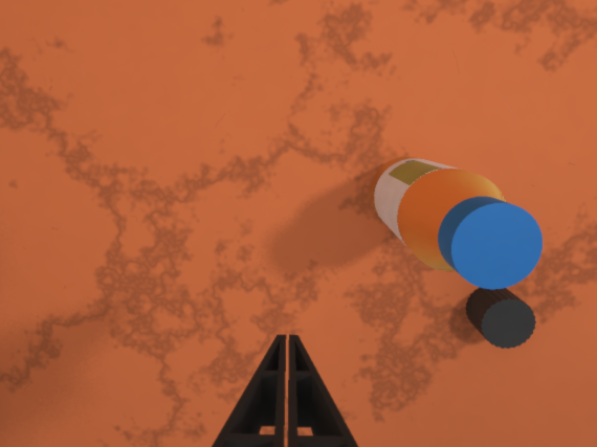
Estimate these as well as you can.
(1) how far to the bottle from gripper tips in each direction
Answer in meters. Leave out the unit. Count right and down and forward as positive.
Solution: 0.057, -0.030, 0.029
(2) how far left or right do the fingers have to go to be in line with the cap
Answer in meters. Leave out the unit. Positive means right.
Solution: 0.123
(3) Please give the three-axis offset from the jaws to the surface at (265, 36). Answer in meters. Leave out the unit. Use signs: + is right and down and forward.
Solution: -0.014, -0.114, 0.139
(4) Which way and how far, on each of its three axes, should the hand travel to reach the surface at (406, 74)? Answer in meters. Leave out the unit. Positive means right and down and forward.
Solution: 0.068, -0.092, 0.139
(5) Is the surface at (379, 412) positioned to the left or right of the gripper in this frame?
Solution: right
